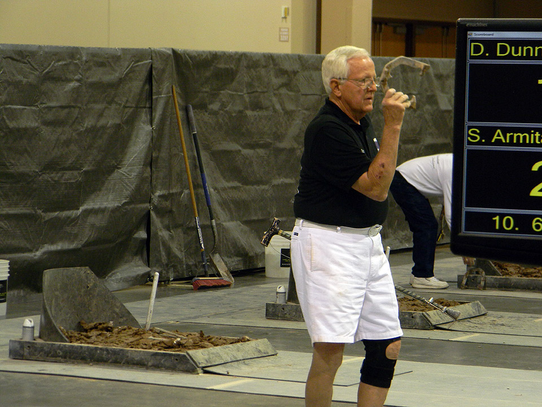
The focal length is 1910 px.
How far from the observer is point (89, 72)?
1886 centimetres

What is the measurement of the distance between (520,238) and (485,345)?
404 inches

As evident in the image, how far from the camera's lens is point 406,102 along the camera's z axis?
26.1 feet

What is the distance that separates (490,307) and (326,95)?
675 centimetres

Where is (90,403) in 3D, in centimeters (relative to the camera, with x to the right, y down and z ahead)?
(-99, 109, 1042)

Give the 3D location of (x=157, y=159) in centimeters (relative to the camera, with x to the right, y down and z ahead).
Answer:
(-122, -47, 2039)

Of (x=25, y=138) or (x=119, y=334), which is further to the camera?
(x=25, y=138)

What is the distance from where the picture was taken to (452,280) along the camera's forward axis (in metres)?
22.0

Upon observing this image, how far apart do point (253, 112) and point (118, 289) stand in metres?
3.72

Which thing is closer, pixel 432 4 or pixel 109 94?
pixel 109 94

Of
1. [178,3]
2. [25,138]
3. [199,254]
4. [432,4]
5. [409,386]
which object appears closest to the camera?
[409,386]

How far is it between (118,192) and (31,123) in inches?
80.5

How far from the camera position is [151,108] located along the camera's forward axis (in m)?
20.3

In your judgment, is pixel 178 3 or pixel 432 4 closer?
pixel 178 3

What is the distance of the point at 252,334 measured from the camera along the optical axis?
1503 centimetres

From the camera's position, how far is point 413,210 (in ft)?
65.8

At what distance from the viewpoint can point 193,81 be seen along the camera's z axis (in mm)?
21094

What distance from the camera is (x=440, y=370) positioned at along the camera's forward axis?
1245cm

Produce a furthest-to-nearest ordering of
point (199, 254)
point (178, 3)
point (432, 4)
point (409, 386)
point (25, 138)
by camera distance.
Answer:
point (432, 4)
point (178, 3)
point (199, 254)
point (25, 138)
point (409, 386)

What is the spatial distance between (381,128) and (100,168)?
26.5ft

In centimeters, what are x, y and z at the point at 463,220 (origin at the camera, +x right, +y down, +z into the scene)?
(45, 4, 444)

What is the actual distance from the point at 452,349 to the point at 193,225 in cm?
751

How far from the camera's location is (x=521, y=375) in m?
12.2
